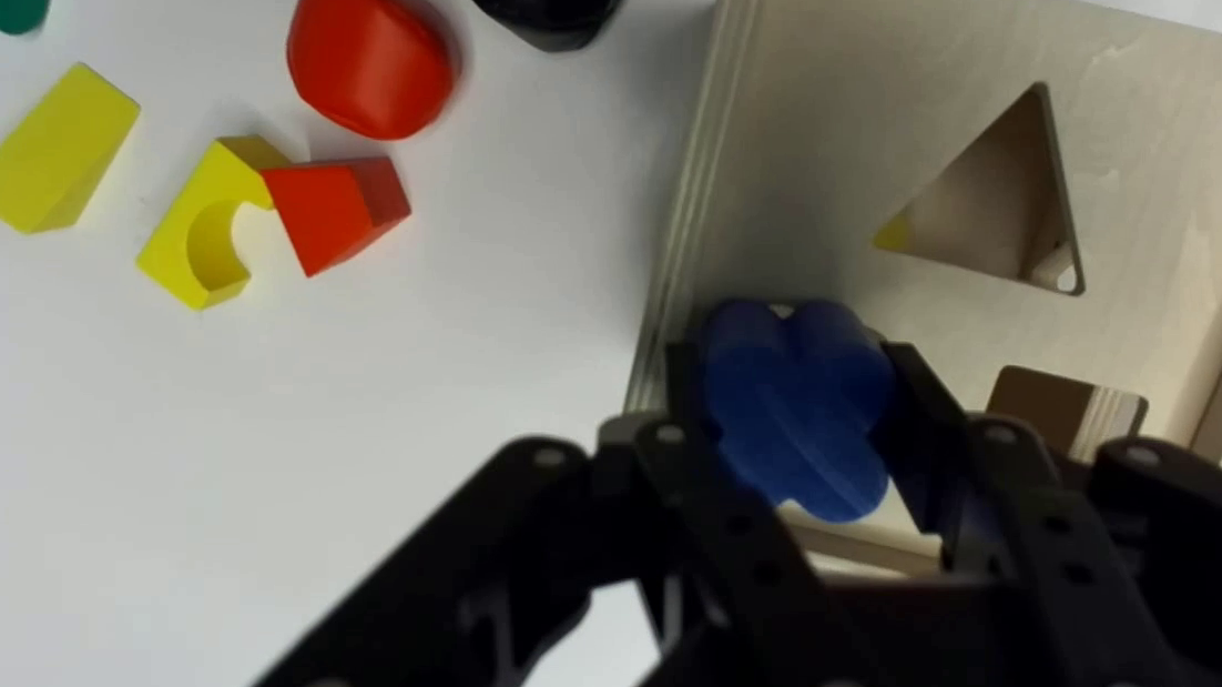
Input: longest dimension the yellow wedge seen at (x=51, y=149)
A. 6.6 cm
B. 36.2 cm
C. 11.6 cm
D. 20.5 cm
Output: A.
